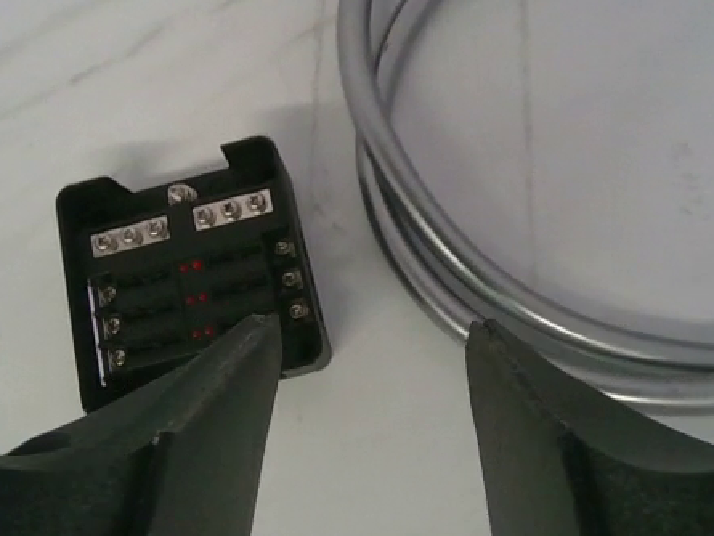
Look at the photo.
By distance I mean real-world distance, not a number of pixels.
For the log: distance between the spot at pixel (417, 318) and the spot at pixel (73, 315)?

5.0 inches

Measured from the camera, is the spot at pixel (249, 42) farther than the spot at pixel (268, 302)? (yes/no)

Yes

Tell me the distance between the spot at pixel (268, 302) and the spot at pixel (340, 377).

1.7 inches

